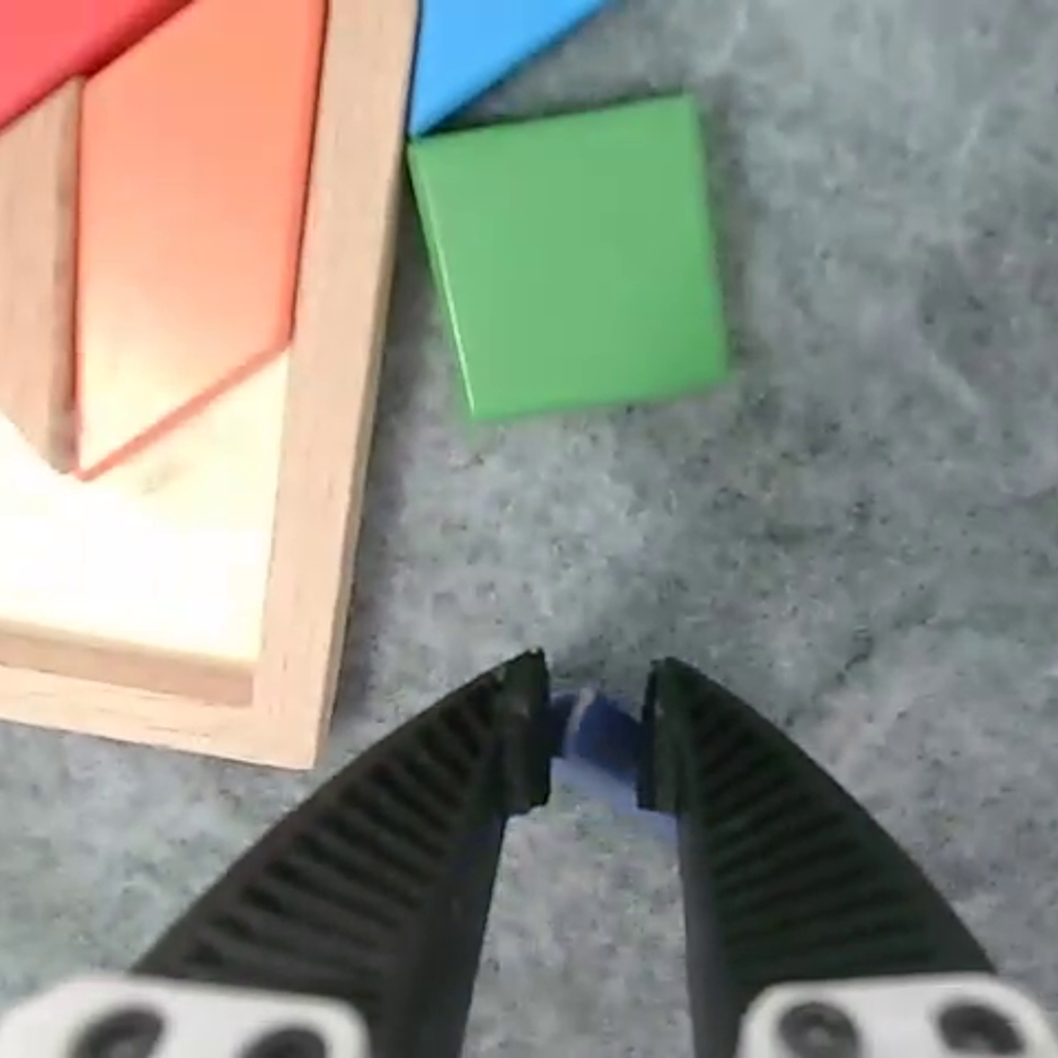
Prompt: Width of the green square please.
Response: 35 millimeters.

